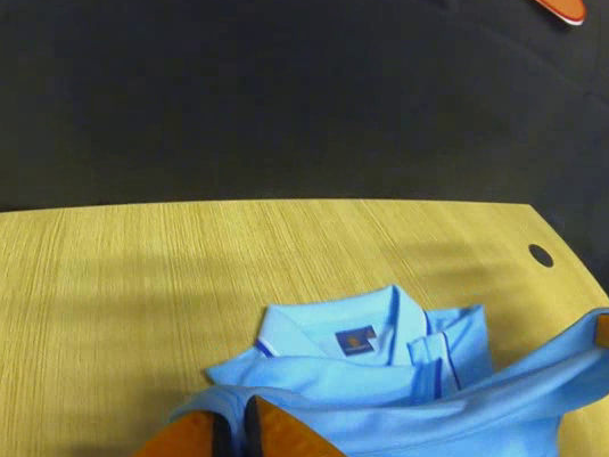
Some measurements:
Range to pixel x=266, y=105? 13in
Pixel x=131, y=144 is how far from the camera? 12in
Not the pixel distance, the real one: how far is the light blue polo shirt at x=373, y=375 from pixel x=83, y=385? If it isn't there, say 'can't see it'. 9in
